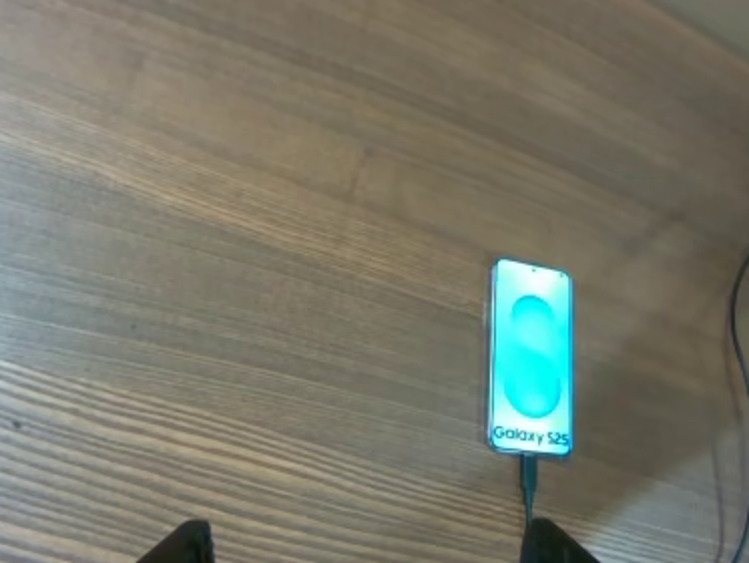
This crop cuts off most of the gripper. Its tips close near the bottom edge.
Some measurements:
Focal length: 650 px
the phone located at (529, 312) separation from fingertips - 42.0 centimeters.
